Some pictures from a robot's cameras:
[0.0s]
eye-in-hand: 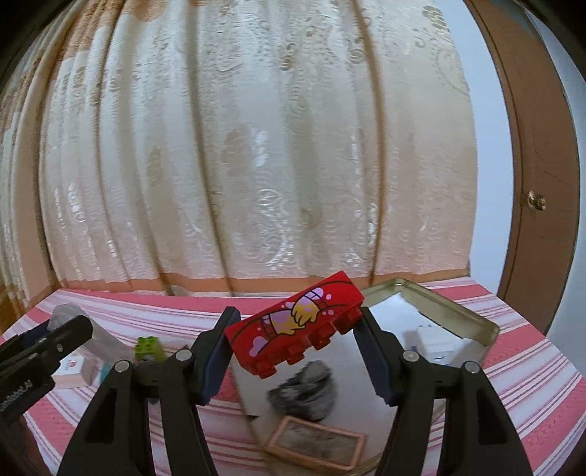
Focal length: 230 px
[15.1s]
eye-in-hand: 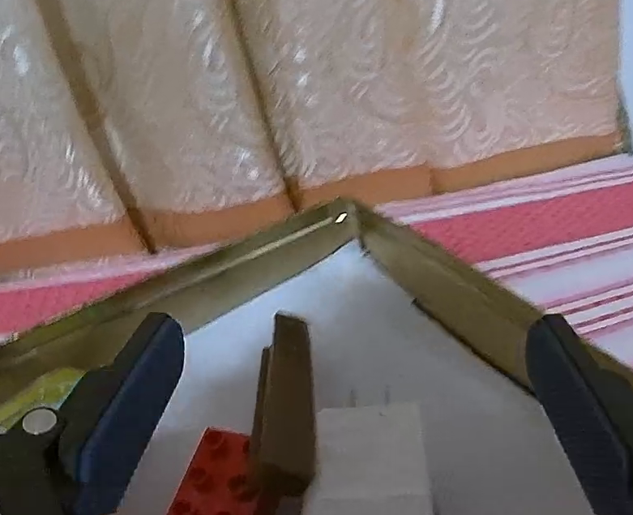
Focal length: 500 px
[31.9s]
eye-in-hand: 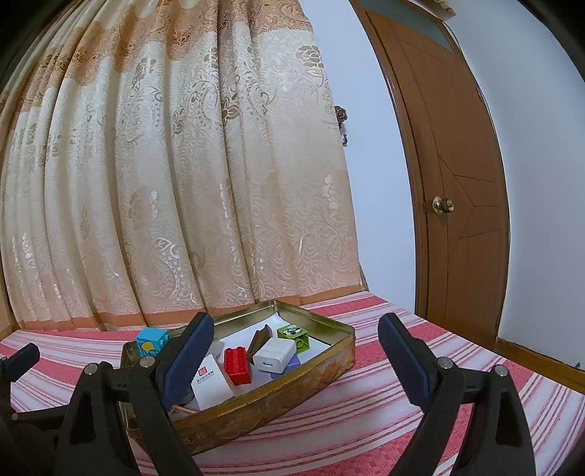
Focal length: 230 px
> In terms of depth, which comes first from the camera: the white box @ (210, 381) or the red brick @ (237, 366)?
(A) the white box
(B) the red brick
(A) the white box
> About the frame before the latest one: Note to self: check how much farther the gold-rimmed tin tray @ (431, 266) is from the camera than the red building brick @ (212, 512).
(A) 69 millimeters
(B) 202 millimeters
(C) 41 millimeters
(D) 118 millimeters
(A) 69 millimeters
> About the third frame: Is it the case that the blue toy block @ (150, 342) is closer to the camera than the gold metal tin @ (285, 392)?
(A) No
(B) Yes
(A) No
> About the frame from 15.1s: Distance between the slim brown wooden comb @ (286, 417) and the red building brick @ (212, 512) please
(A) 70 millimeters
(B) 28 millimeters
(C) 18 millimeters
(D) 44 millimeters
(D) 44 millimeters
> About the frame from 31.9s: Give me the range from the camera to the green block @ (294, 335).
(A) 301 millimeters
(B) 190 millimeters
(A) 301 millimeters
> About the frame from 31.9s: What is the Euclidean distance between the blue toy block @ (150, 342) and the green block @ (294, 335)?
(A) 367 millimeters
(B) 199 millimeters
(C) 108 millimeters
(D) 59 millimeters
(B) 199 millimeters
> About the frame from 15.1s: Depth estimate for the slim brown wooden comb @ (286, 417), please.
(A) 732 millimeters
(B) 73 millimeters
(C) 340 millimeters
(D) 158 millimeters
(D) 158 millimeters
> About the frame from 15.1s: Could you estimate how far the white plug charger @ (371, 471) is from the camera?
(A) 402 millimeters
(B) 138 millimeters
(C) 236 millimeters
(B) 138 millimeters
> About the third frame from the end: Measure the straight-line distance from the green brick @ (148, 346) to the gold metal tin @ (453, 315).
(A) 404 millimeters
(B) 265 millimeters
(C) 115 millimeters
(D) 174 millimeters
(A) 404 millimeters
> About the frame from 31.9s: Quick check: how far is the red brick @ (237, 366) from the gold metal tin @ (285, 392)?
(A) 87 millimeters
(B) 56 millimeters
(A) 87 millimeters
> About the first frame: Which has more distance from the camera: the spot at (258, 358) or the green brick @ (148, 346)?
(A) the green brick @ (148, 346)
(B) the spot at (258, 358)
(A) the green brick @ (148, 346)
